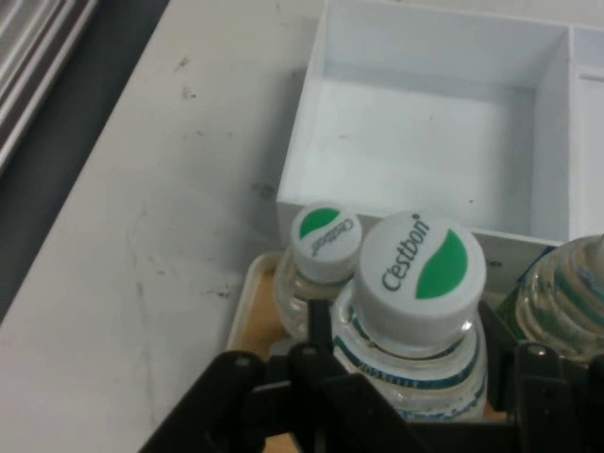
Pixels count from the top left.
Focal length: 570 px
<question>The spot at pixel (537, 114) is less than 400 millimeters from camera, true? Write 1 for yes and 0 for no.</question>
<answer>0</answer>
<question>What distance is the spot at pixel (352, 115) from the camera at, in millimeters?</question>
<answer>It's about 508 millimeters away.</answer>
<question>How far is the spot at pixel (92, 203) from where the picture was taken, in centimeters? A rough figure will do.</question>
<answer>Its depth is about 48 centimeters.</answer>
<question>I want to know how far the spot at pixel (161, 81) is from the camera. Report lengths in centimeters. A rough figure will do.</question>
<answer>Around 53 centimeters.</answer>
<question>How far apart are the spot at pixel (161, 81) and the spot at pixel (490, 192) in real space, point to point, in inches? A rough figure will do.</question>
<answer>Somewhere around 12 inches.</answer>
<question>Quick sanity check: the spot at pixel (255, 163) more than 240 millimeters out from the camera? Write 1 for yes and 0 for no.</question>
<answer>1</answer>
